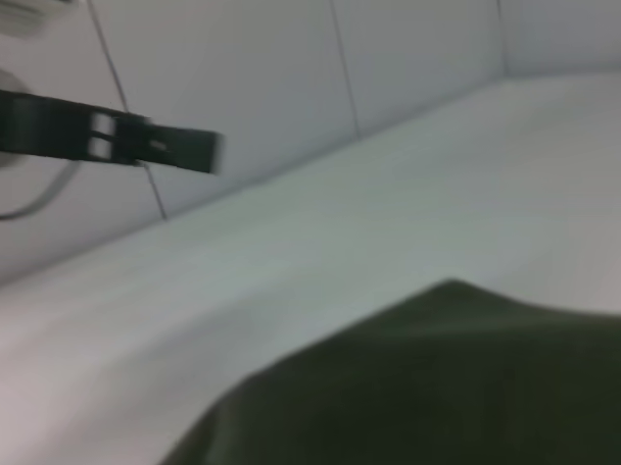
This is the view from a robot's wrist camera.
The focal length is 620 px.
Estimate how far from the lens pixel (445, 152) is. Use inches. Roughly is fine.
It's 34 inches away.
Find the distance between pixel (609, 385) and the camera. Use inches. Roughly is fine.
Maybe 12 inches.
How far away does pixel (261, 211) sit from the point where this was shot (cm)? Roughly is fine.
Pixel (261, 211) sits about 81 centimetres away.
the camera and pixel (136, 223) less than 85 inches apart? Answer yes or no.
Yes
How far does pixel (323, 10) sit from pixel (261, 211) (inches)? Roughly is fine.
Just about 16 inches.
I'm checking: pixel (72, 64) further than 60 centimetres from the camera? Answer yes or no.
Yes
